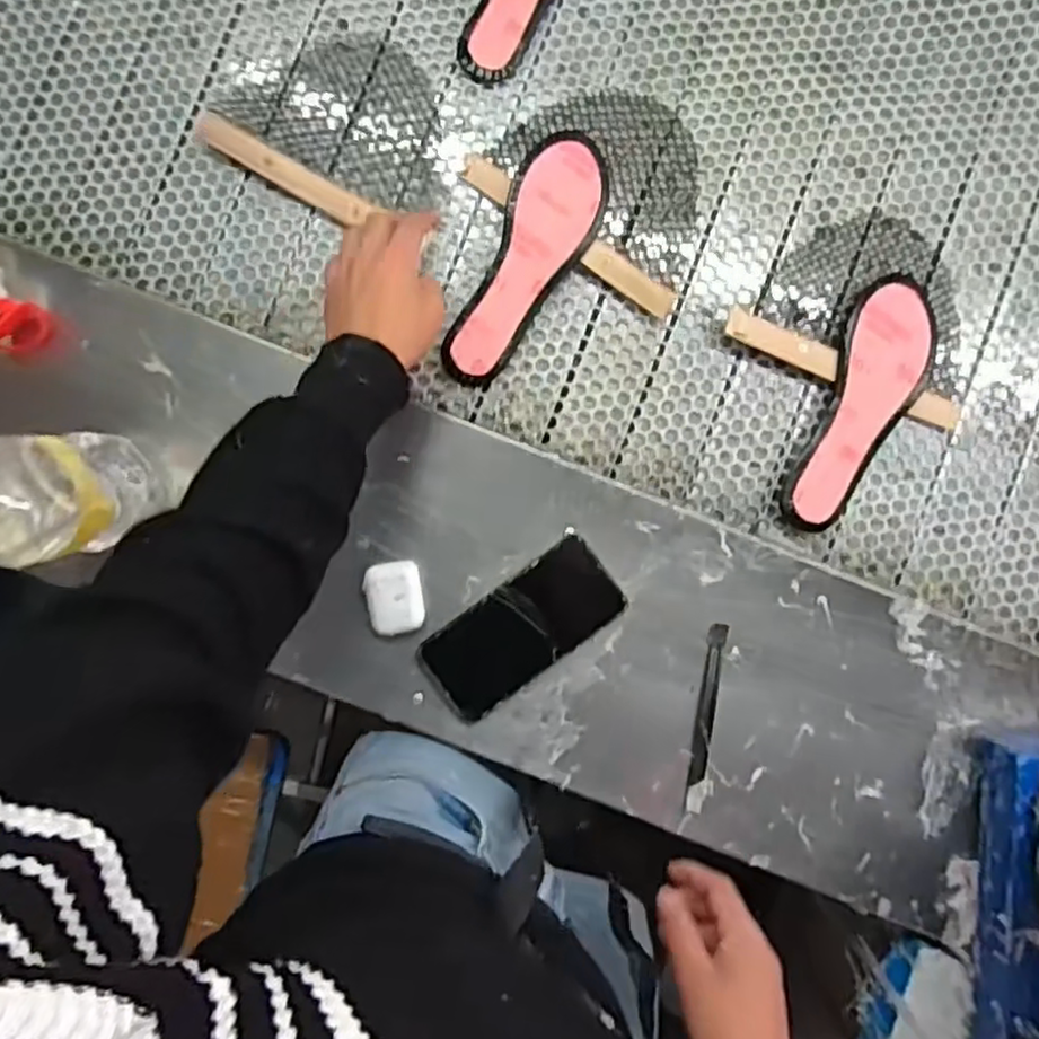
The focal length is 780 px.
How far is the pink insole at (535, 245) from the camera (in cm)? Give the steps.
Edges: (586, 137), (476, 387)
True span across the line of sight: about 23.6 cm
Span in the image = sqrt((586 - 476)^2 + (387 - 137)^2) = 273 px
Depth = focal length * true span / span in the image = 780 * 23.6 / 273 = 67.4 cm
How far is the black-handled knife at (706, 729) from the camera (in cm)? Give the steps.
Edges: (720, 623), (690, 812)
True span across the line of sight: about 15.8 cm
Span in the image = sqrt((720 - 690)^2 + (812 - 623)^2) = 191 px
Depth = focal length * true span / span in the image = 780 * 15.8 / 191 = 64.5 cm
